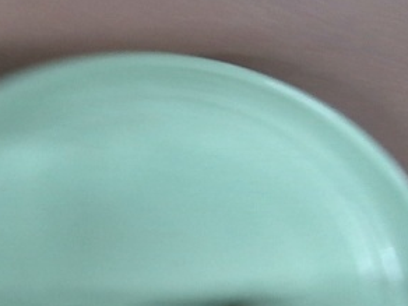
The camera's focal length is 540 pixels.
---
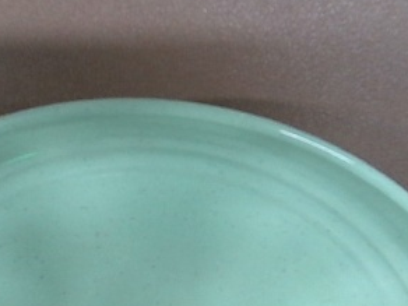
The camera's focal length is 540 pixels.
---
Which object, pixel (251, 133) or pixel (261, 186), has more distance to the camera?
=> pixel (261, 186)
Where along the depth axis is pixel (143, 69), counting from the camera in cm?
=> 13.8
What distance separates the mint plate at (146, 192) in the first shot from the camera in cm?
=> 18.0
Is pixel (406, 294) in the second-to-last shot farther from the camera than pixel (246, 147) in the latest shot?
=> yes
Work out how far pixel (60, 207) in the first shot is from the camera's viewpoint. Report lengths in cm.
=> 18.1
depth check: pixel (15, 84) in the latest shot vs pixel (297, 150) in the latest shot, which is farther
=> pixel (15, 84) in the latest shot
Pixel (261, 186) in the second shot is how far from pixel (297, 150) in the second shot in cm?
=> 2.2
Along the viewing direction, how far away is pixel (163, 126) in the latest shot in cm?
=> 12.0
